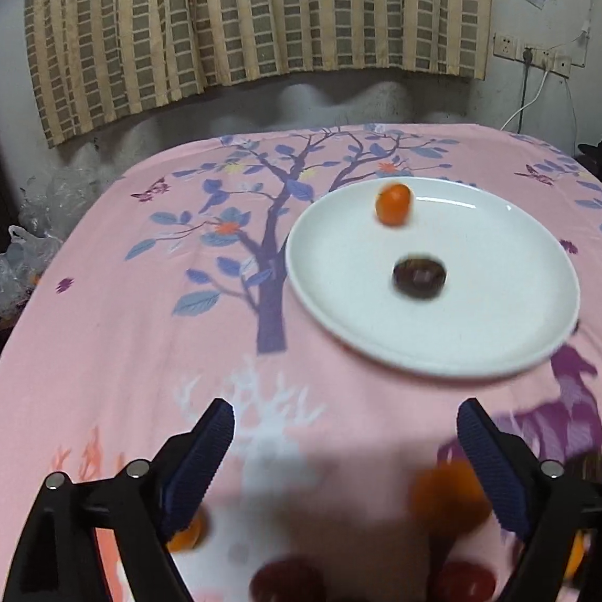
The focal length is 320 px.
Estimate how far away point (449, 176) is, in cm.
40.4
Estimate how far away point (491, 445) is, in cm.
8.4
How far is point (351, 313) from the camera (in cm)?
24.6
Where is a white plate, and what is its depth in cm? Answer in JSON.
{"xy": [349, 298], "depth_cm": 25.6}
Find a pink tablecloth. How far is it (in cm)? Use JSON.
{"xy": [113, 341], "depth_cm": 23.0}
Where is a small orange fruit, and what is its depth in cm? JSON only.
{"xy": [394, 204], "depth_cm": 29.8}
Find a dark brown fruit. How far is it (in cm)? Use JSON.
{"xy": [419, 277], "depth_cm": 24.2}
